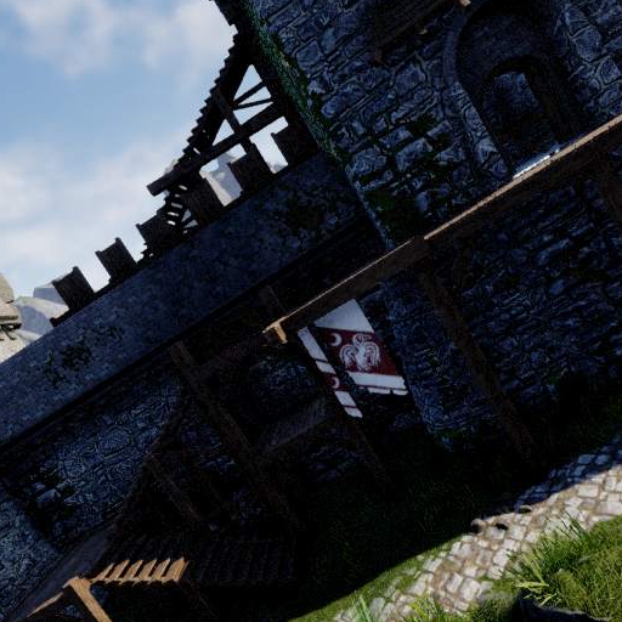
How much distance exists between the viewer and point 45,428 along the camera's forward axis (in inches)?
578

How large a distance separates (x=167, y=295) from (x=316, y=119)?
7647 millimetres

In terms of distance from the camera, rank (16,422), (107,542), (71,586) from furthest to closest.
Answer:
(16,422)
(107,542)
(71,586)

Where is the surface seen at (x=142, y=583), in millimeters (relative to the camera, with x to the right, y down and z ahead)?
(-4444, 7242, 10086)

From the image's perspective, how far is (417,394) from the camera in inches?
431

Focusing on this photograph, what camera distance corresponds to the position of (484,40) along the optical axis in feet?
36.2

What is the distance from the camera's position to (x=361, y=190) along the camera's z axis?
11.4 metres

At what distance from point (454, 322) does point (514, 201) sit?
9.08 feet

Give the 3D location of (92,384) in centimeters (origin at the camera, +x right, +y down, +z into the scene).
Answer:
(-800, 273, 1435)

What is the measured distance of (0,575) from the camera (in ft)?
43.0

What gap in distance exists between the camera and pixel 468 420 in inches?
400

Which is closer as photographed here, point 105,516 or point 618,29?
point 618,29

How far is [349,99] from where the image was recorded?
10.9 metres

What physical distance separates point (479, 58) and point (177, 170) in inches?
410

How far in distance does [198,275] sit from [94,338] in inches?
178

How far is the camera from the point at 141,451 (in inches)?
592

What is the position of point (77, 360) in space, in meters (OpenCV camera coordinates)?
(-8.52, 1.82, 14.30)

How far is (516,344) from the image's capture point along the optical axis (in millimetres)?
10267

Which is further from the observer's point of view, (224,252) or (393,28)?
(224,252)

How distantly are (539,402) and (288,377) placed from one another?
8170mm

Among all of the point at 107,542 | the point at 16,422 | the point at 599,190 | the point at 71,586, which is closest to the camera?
the point at 599,190

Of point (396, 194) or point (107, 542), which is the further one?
point (107, 542)

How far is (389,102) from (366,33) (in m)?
1.84
